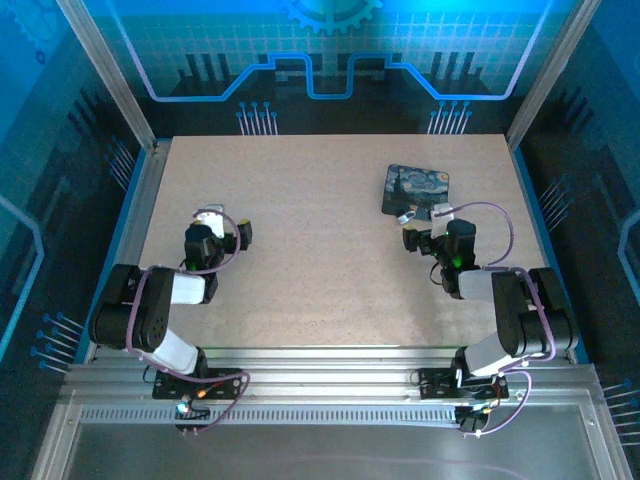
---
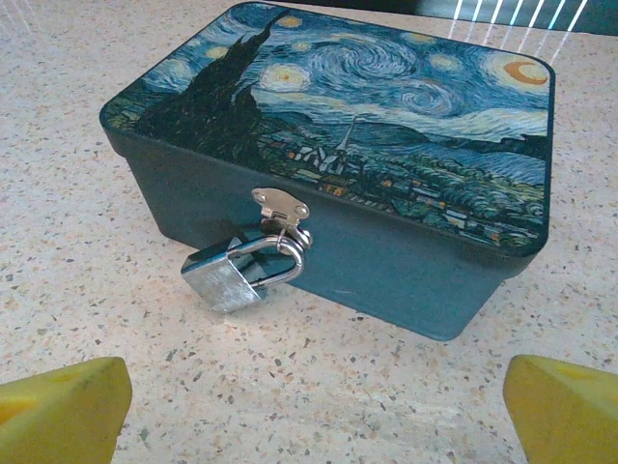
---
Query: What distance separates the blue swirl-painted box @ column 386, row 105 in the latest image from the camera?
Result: 16 cm.
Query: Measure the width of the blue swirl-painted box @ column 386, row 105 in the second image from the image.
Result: 17 cm.
